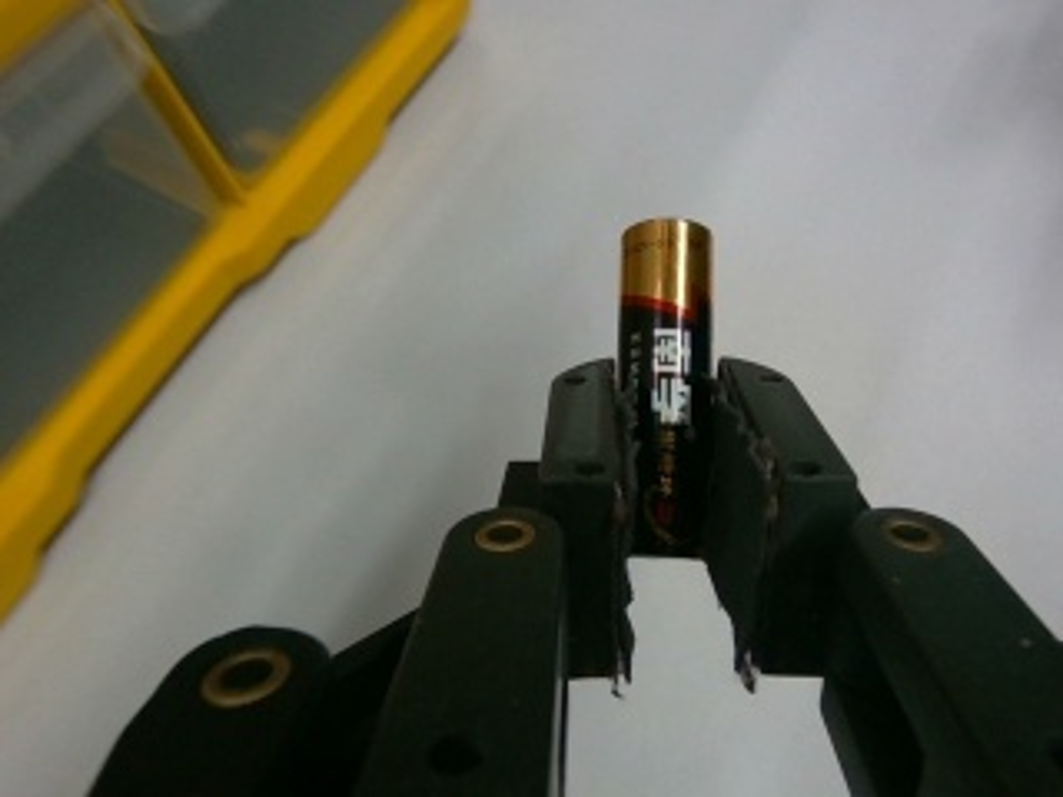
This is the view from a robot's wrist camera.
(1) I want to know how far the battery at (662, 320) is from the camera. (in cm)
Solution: 9.2 cm.
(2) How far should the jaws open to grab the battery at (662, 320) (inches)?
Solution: 0.4 in.
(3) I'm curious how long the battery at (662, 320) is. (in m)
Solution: 0.043 m.
